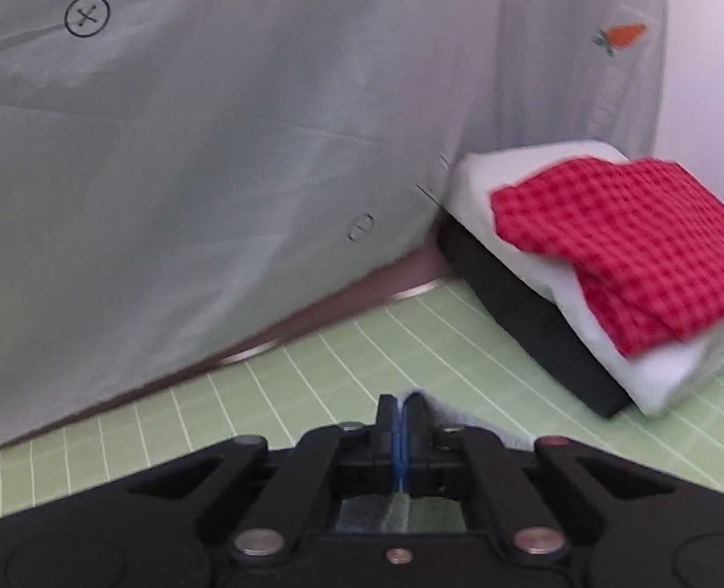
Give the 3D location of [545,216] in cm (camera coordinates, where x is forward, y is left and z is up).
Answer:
(35.1, -14.3, 6.1)

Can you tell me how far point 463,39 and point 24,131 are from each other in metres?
0.343

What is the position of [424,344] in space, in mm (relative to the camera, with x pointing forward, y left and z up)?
(425, -55, -45)

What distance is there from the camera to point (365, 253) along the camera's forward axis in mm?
433

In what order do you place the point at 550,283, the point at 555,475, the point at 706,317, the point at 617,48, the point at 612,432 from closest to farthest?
the point at 555,475
the point at 706,317
the point at 612,432
the point at 550,283
the point at 617,48

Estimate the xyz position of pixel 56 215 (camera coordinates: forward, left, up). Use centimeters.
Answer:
(27.6, 21.1, 5.2)

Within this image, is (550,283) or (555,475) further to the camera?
(550,283)

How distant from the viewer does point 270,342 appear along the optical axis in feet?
1.426

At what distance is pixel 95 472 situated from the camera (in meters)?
0.314

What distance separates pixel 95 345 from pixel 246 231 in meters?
0.156

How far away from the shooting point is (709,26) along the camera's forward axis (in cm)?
35.0

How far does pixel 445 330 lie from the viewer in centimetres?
44.0

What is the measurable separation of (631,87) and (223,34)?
1.481 ft

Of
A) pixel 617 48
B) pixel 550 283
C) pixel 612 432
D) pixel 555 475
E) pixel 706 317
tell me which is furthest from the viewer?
pixel 617 48

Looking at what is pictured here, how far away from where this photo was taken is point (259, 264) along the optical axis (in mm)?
376

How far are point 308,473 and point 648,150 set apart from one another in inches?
22.56

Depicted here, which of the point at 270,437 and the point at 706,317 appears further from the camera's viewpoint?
the point at 270,437

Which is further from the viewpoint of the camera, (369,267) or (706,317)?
(369,267)

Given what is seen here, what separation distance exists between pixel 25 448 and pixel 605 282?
0.492 m

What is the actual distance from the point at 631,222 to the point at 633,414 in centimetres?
15.3

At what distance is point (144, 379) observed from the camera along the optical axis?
37.6cm

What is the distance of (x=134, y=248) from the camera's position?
32.5cm

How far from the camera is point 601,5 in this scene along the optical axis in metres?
0.419
